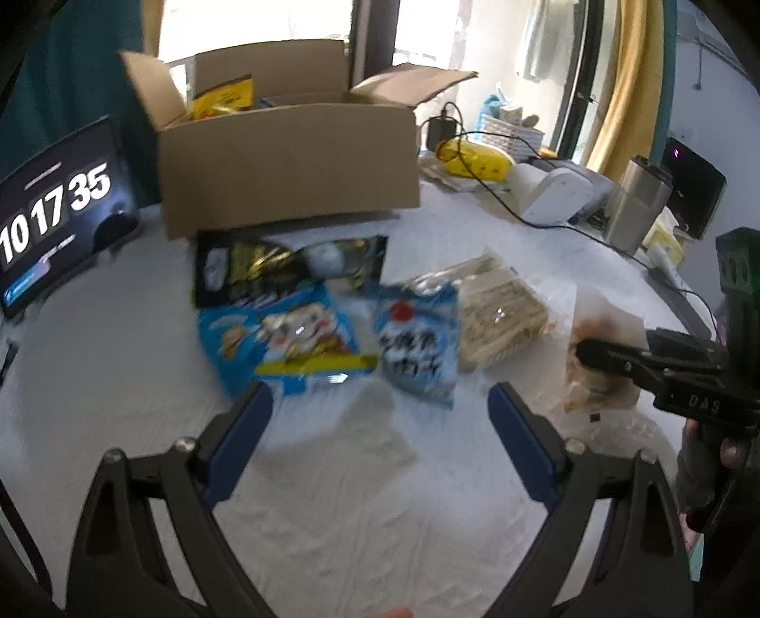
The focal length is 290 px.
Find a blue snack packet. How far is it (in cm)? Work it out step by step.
Pixel: (415, 329)
Opposite edges: (381, 347), (458, 345)
Span in the image = √((458 − 381)² + (347 − 345)²) = 77 px
True span ≈ 4.4 cm
Depth = focal length × true span / span in the image = 290 × 4.4 / 77 = 16.6 cm
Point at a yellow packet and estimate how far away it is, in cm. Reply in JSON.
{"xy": [231, 97], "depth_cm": 30.6}
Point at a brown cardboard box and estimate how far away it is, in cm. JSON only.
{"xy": [331, 149], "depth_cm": 24.5}
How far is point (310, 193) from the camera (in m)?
0.26
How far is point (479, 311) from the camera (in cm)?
19.7
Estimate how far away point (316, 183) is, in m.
0.25
